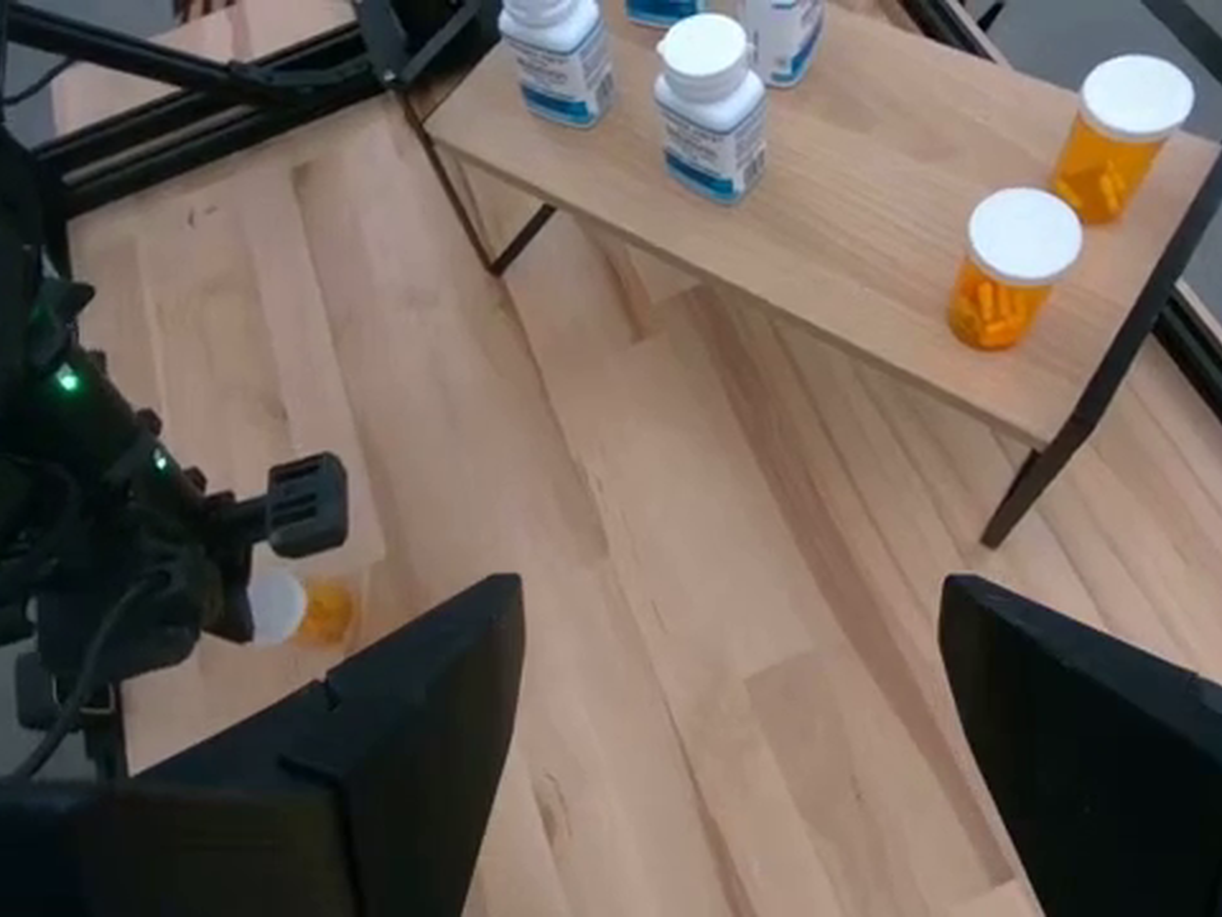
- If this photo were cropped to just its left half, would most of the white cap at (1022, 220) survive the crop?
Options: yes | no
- no
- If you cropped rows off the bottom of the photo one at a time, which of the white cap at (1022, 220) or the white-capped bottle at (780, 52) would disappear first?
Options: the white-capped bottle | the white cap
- the white cap
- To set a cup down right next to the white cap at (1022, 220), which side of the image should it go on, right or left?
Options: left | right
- right
